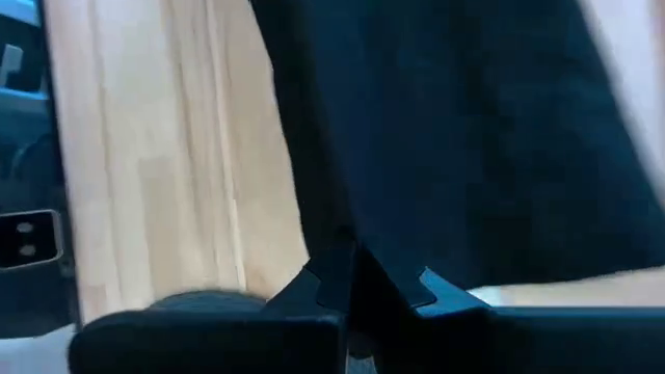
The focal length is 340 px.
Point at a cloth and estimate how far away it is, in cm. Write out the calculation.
Location: (462, 152)
Endpoints: (288, 144), (631, 144)
Size in the image = 631 - 288 = 343 px
Actual size: about 13.4 cm
Distance from the camera = focal length * actual size / size in the image = 340 * 13.4 / 343 = 13.3 cm
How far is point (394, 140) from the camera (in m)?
0.145
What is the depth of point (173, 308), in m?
0.226
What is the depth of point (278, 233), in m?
0.180
